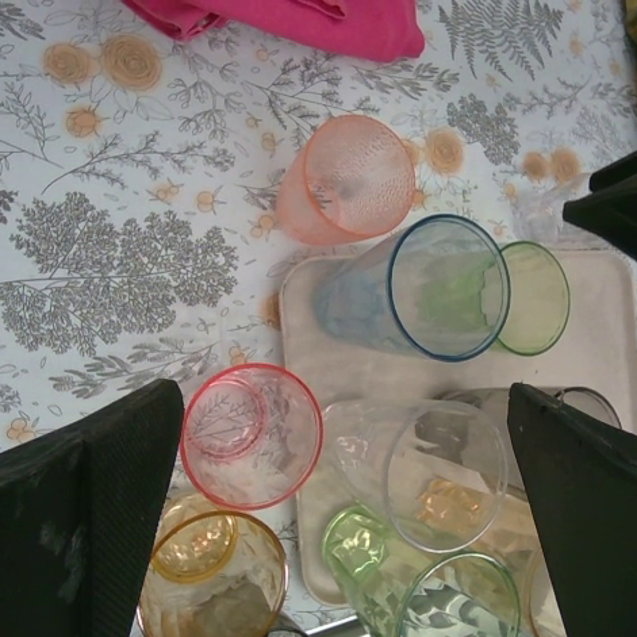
Is the pink cloth seen at (378, 30) on the gripper's right or left side?
(A) left (B) right
Answer: (B) right
How far forward of the tool tip is the pink cloth seen at (378, 30), along the tool axis?
(A) 26.3 in (B) 14.4 in
Answer: (B) 14.4 in
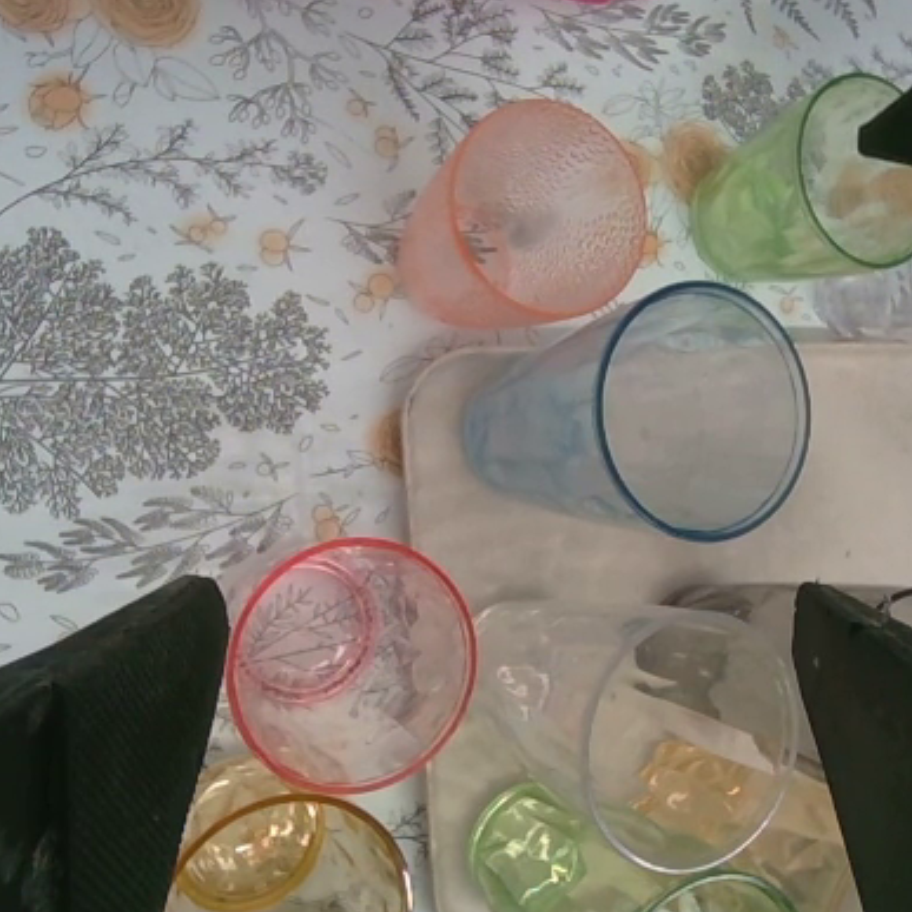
Is the tray seen at (908, 498) on the gripper's right or left side?
(A) left (B) right
Answer: (B) right
How far forward of the tool tip is the tray seen at (908, 498), along the tool axis?
(A) 5.4 in (B) 9.8 in
Answer: (B) 9.8 in
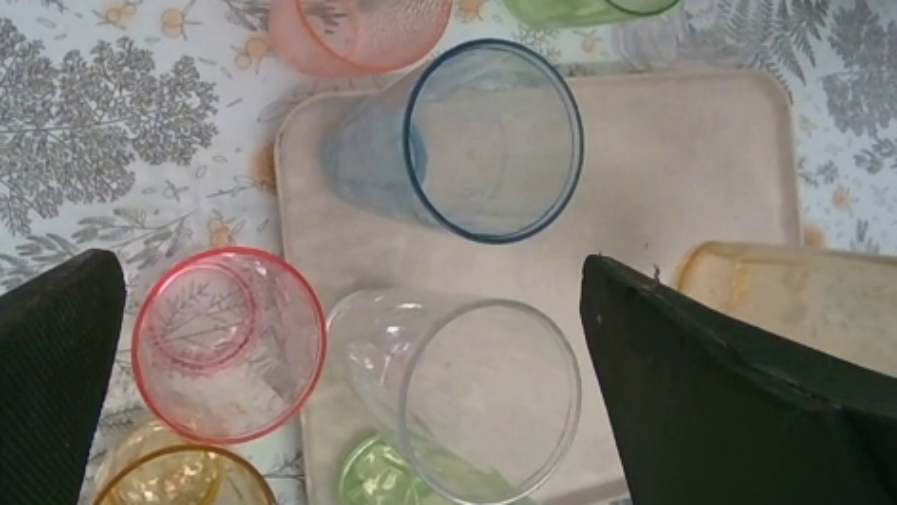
Is the tray seen at (688, 152) on the gripper's right or left side?
(A) left (B) right
Answer: (B) right
How far forward of the tool tip is the tray seen at (688, 152), along the tool axis?
(A) 10.3 in (B) 5.9 in
Answer: (A) 10.3 in
